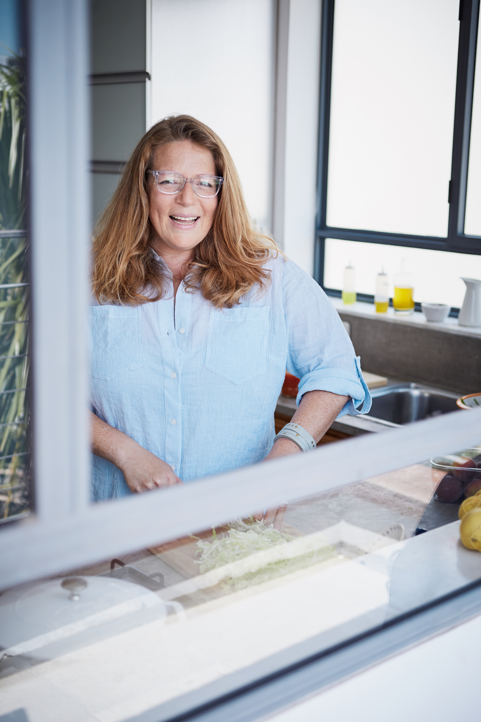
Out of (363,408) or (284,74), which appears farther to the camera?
(284,74)

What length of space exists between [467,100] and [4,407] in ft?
8.01

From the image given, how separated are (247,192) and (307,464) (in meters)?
2.68

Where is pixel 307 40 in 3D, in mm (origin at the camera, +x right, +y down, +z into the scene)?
(300, -1427, 3084)

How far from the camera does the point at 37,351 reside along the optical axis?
0.41 metres

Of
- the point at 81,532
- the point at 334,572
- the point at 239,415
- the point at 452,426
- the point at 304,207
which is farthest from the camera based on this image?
the point at 304,207

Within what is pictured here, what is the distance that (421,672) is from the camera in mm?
828

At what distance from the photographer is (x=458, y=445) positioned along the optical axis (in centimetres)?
71

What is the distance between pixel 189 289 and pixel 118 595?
2.49 ft

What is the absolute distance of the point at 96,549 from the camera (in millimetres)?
477

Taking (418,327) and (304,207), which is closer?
(418,327)

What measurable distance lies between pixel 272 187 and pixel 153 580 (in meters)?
2.69

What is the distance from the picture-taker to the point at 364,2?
2.96 metres

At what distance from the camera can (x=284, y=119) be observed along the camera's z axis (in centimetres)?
309

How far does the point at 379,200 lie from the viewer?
3102 millimetres

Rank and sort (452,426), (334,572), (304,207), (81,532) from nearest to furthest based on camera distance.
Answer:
(81,532) < (452,426) < (334,572) < (304,207)

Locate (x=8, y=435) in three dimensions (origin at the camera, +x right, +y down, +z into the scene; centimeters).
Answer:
(-24, 8, 71)

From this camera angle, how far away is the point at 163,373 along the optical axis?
4.43 ft

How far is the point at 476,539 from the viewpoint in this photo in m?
0.97

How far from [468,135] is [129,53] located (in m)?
1.31

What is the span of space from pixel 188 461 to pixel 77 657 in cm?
71

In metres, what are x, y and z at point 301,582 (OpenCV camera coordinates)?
(0.07, 0.27, 0.84)

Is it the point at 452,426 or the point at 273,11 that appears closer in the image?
the point at 452,426
